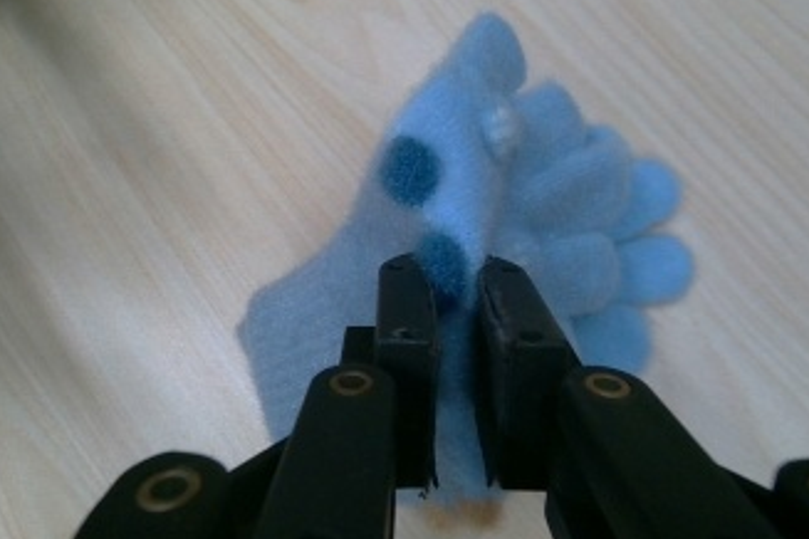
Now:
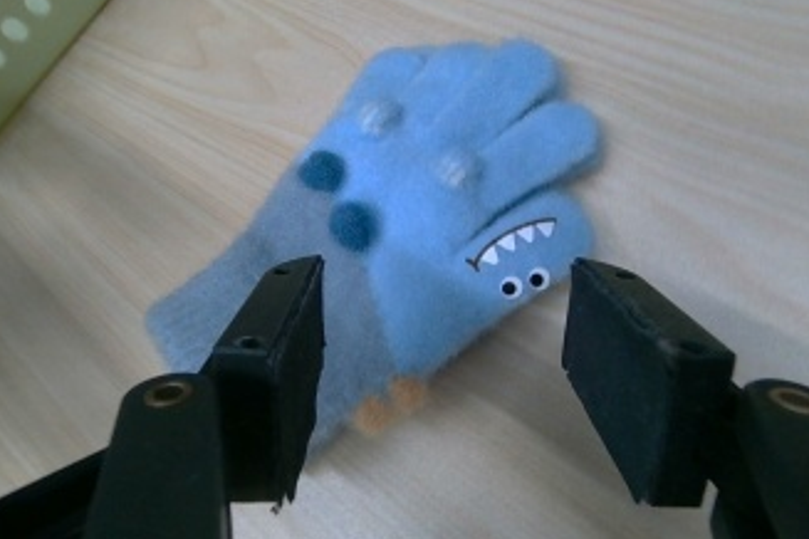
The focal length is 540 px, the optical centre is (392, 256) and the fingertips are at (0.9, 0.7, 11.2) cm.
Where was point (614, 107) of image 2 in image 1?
[706, 242]
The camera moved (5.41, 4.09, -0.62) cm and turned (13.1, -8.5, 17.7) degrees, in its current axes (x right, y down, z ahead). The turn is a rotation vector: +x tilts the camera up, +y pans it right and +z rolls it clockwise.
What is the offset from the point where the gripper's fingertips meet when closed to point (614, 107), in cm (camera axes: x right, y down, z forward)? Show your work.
In image 1: (706, 242)
Lens distortion: small
Without the rotation = (706, 242) rotated by (-13.1, 8.5, -17.7) degrees = (821, 251)
Shift in x = 821 - 614 = 207 px
Pixels from centre = 821 - 392 = 429 px
Depth = (focal length * move right - pixels from centre * move ahead) / shift = (540 * 5.41 - 429 * (-0.62)) / 207 = (2921.4 - (-265.98)) / 207 = 3187.38 / 207 = 15.4 cm
Right of the camera = (x - centre x) * depth / focal length = (614 - 392) * 15.4 / 540 = 6.3 cm
Down from the camera = (y - centre y) * depth / focal length = (107 - 256) * 15.4 / 540 = -4.2 cm
From the fingertips = (right, down, depth) - fingertips = (6.3, -4.2, 15.4) - (0.9, 0.7, 11.2) = (5.4, -4.9, 4.2) cm
Between the fingers? no
